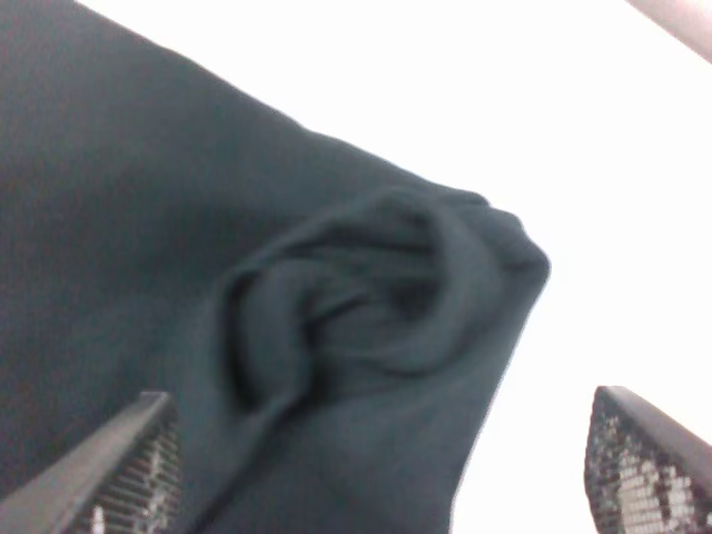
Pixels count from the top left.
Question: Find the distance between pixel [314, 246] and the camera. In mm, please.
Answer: 295 millimetres

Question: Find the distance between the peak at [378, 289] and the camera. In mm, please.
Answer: 306 millimetres

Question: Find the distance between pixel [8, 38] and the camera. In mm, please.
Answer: 251 millimetres

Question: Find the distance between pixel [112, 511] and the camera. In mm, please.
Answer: 98 millimetres

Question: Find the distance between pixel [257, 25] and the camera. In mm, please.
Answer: 284 millimetres

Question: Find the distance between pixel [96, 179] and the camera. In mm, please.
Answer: 262 millimetres

